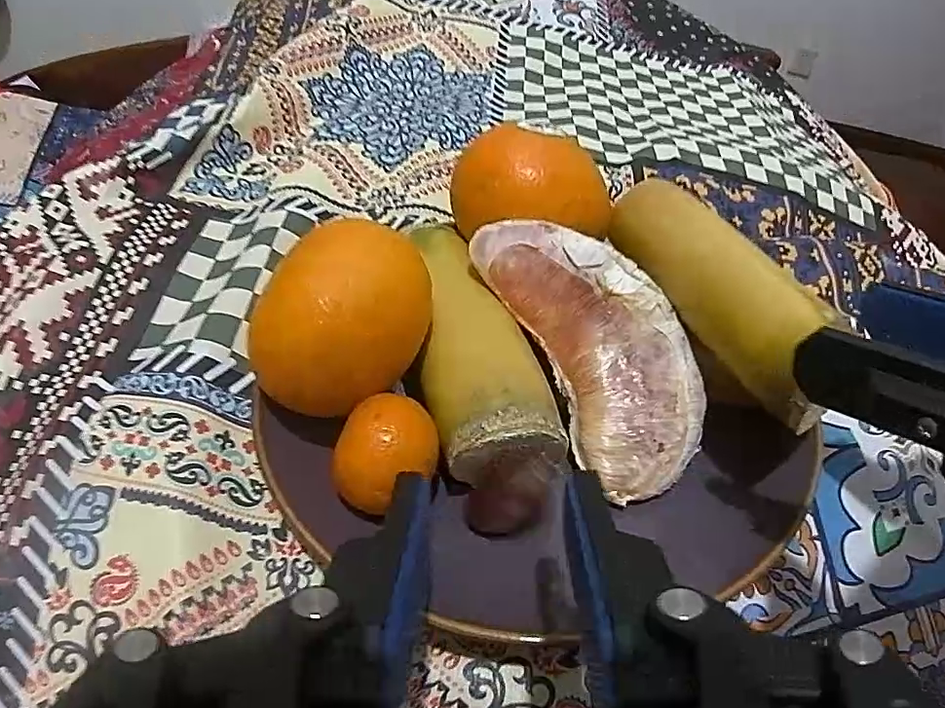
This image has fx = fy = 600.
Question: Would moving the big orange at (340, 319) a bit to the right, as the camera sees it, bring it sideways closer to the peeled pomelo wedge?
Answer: Yes

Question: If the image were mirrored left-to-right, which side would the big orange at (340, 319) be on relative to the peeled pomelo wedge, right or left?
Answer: Right

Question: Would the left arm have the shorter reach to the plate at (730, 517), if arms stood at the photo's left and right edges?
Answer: No

